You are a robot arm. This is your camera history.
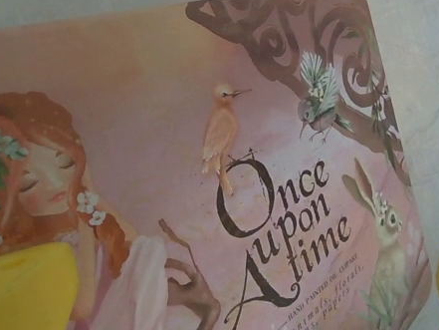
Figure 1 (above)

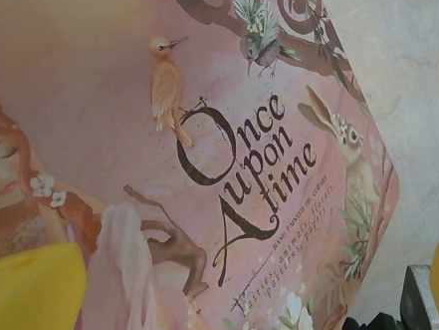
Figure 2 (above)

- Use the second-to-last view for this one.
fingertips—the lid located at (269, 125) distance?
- 6 cm
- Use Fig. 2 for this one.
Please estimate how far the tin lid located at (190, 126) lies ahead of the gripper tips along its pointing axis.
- 5 cm
